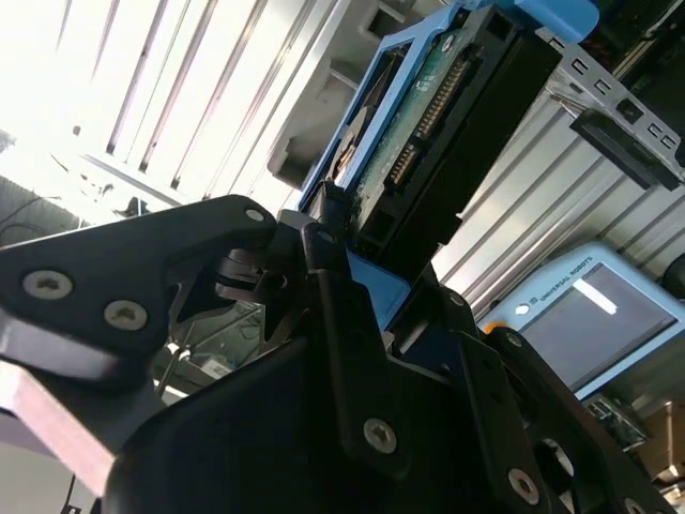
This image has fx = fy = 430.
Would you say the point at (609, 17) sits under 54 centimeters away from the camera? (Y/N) Y
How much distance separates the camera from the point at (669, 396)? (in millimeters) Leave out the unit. 1887
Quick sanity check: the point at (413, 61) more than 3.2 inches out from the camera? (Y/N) Y
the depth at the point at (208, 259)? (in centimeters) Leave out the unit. 9.5
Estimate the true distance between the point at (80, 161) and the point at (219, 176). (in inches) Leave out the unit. 6.5
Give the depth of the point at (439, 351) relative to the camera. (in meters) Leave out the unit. 0.106
